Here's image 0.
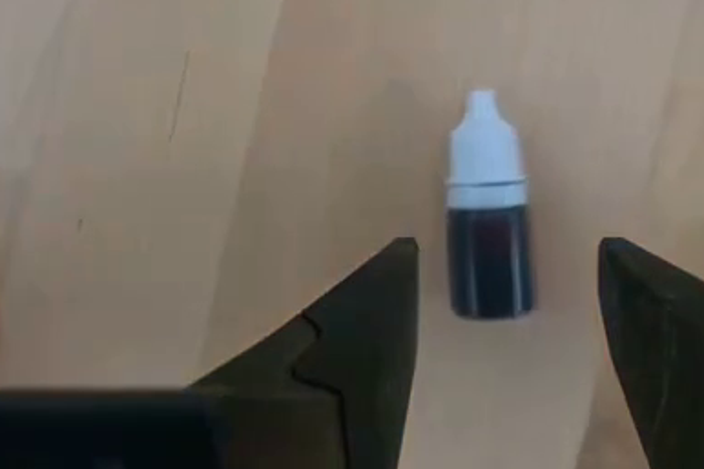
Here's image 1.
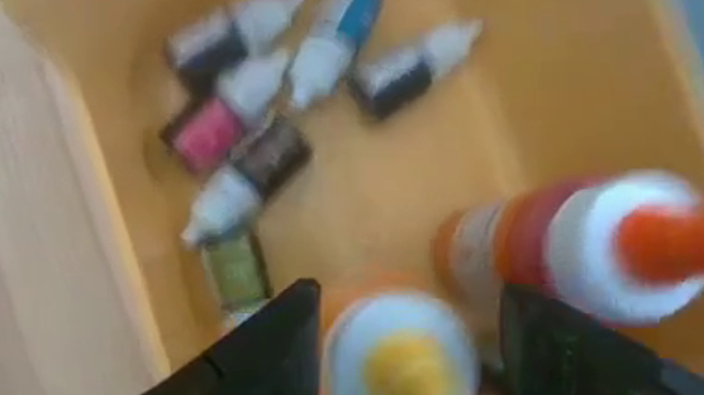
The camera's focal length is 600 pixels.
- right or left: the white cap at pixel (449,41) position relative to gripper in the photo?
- right
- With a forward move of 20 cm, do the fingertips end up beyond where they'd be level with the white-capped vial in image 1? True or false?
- true
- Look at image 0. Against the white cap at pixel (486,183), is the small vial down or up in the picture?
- down
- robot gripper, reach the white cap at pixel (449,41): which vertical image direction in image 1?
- up
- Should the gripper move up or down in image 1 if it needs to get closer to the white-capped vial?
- up
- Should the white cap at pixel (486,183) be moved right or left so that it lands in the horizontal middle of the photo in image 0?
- left
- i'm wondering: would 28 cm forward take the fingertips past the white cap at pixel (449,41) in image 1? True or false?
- true
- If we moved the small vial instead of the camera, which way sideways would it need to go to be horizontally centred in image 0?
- left
